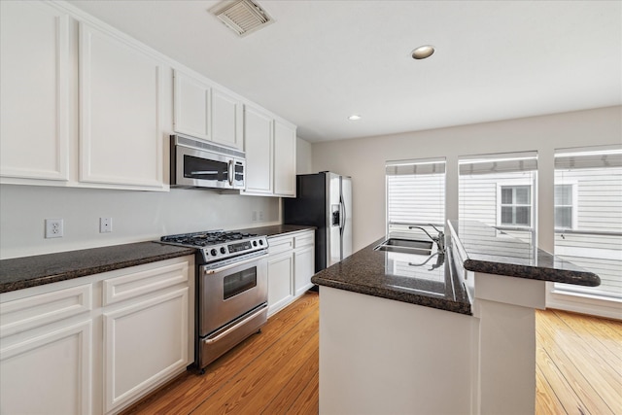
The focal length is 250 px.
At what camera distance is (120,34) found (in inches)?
66.0

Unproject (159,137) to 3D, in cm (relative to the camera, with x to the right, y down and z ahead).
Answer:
(-117, -54, 194)

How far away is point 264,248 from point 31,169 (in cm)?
165

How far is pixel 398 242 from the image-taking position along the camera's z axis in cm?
237

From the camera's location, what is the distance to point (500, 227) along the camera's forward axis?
344cm

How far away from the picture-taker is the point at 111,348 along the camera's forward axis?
4.66ft

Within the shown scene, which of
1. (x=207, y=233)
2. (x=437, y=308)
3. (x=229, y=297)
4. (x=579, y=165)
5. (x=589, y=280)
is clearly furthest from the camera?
(x=579, y=165)

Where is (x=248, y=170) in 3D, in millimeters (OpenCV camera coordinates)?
(-703, -414, 2803)

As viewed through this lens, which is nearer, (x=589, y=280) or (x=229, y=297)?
(x=589, y=280)

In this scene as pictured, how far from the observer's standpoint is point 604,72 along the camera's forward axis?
215cm

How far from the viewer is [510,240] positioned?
113 centimetres

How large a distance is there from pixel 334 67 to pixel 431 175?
2.47 m

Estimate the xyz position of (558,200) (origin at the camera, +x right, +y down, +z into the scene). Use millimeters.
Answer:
(3123, -86, 3154)

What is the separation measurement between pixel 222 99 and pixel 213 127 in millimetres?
322

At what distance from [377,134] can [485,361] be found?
3.75 m

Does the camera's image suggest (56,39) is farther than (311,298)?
No

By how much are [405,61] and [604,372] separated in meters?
2.90

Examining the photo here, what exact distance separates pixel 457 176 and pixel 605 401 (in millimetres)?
2633

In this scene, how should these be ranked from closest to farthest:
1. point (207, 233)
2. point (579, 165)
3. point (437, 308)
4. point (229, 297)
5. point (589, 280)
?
point (589, 280), point (437, 308), point (229, 297), point (207, 233), point (579, 165)

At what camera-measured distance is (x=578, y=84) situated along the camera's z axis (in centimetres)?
236

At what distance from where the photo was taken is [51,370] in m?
1.21

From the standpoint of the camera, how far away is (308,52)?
189 cm
